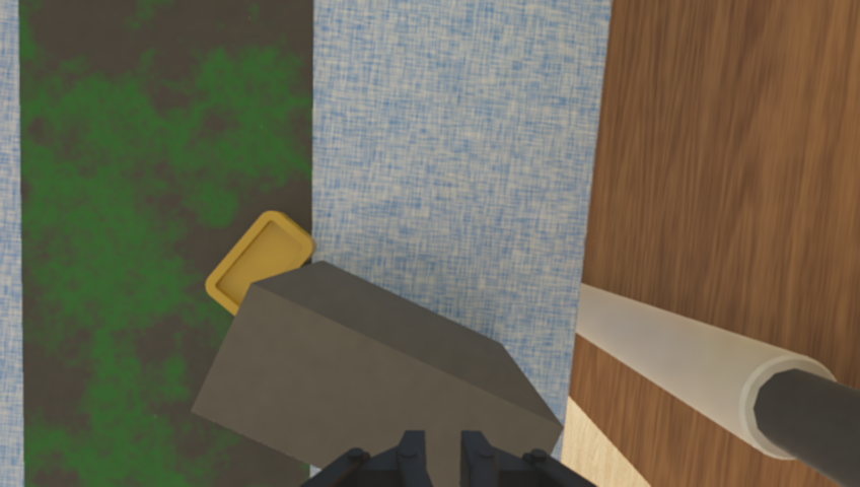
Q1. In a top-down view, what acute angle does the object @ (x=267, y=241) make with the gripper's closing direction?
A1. 51 degrees

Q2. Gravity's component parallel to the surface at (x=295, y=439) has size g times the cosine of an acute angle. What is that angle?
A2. 90 degrees

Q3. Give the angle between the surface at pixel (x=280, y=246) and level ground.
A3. 0 degrees

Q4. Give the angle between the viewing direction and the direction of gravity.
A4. 2 degrees

